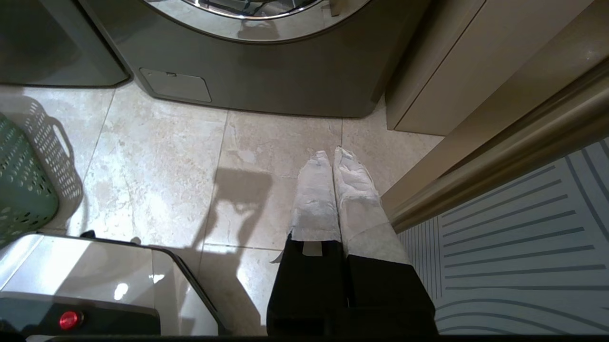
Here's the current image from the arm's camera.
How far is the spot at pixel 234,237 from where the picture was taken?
~75.5 cm.
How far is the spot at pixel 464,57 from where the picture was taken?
~60.1 cm.
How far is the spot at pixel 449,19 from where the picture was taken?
~55.9 cm.
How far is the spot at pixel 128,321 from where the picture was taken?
~46.2 cm.
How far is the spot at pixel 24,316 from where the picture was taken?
~45.8 cm.
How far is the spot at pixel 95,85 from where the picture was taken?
~85.1 cm.
